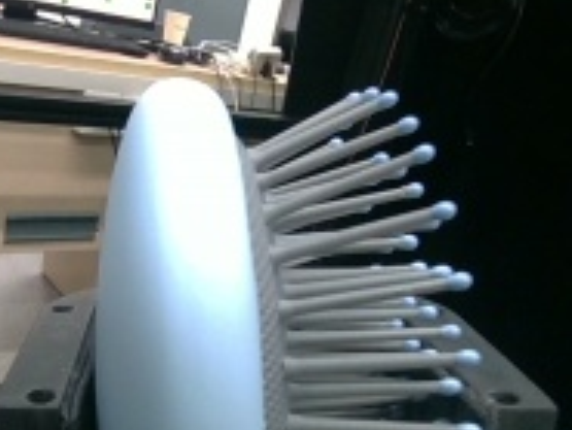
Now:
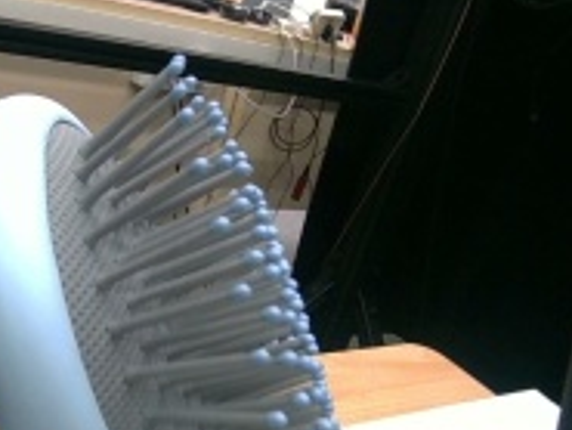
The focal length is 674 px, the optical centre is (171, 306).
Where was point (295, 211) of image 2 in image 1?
hidden
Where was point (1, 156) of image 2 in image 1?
moved
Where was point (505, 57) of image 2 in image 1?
[437, 87]
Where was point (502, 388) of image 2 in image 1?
hidden
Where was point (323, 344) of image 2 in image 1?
hidden
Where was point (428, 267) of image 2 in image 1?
hidden
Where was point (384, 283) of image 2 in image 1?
hidden
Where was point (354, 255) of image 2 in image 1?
hidden
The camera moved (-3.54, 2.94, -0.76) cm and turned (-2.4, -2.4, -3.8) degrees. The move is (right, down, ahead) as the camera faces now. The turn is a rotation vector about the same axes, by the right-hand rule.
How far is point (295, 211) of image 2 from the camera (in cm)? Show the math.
Same point in image 1: hidden, so can't triangulate
Depth by eye ≈ 172.3 cm
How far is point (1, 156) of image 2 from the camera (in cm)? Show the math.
Same point in image 1: it moved, so can't triangulate
Depth by eye ≈ 8.0 cm
